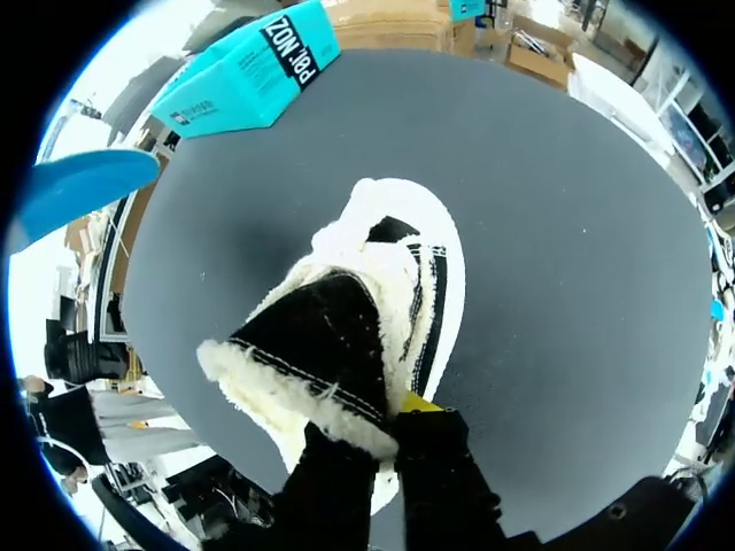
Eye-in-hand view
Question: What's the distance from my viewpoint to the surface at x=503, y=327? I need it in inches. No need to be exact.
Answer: Close to 7 inches.

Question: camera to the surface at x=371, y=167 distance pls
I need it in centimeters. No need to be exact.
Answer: That's 22 centimeters.

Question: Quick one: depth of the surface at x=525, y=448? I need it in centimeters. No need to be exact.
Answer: I'd say 16 centimeters.

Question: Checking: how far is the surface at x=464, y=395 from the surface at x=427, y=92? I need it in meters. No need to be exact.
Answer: Roughly 0.35 meters.

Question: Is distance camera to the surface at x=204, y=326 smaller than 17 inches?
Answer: yes

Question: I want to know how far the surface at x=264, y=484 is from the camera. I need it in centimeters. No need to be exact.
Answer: Roughly 20 centimeters.

